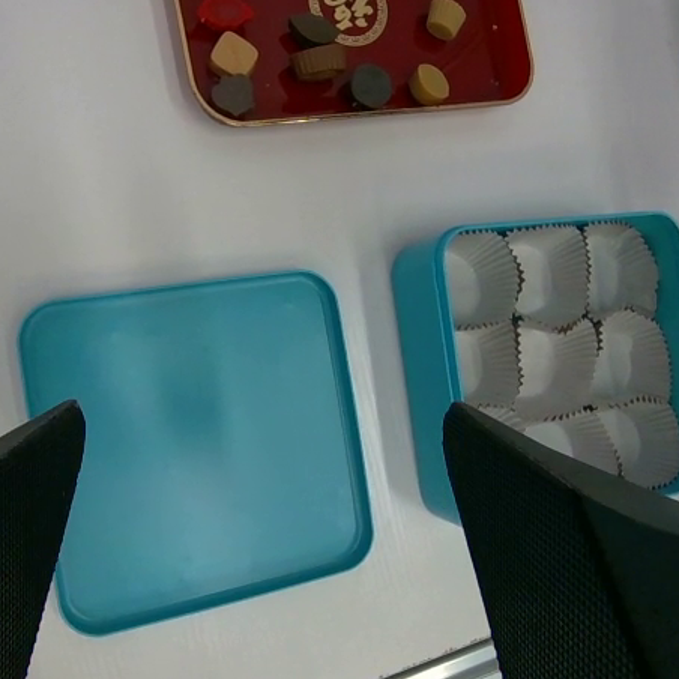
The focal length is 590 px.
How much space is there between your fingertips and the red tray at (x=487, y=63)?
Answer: 374mm
